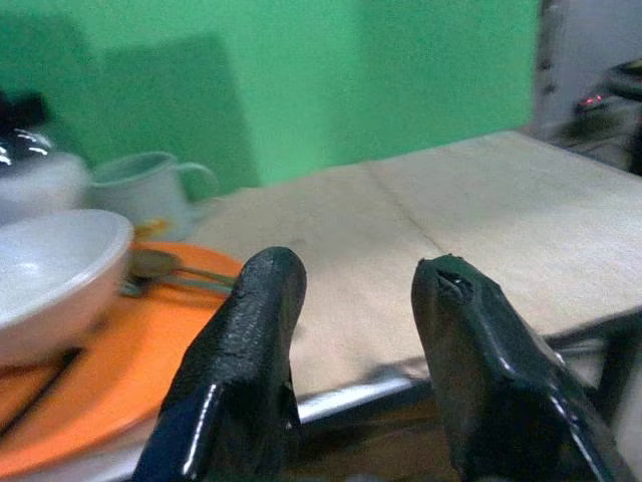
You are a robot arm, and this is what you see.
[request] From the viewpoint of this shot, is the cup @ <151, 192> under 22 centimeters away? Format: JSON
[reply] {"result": false}
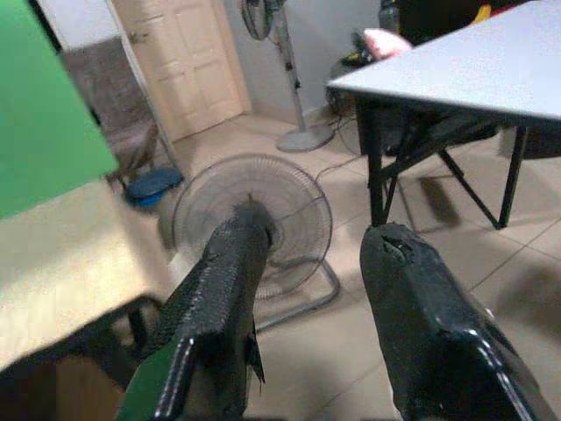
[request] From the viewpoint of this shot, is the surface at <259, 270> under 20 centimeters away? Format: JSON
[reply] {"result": true}
